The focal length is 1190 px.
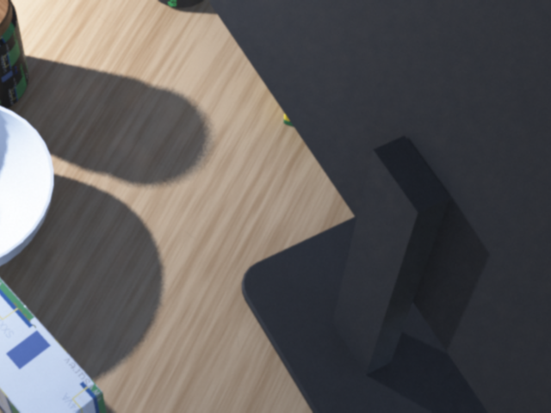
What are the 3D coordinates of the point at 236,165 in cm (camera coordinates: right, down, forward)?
(-3.7, -3.8, 111.5)

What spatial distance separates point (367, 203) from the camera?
843mm

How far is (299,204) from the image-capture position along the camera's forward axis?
1097mm

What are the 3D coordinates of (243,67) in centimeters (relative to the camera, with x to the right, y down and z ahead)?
(-3.2, -13.7, 117.4)

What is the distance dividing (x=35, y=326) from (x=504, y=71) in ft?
1.50

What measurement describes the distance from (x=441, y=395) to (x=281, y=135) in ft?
0.97

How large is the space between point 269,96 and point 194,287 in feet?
0.72

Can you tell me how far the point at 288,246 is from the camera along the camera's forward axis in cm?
107.4

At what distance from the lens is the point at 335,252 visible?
106.2 centimetres

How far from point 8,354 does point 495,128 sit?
442 mm

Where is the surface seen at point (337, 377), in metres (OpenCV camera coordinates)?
(0.052, 0.144, 1.001)

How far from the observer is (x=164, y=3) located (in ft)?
3.94

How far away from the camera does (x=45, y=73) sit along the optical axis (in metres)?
1.16

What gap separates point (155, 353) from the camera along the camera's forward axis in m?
1.01

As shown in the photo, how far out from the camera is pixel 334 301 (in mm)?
1037

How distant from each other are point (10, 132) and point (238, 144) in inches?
8.38

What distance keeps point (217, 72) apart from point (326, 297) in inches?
10.56

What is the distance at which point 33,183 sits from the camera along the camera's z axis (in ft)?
3.49
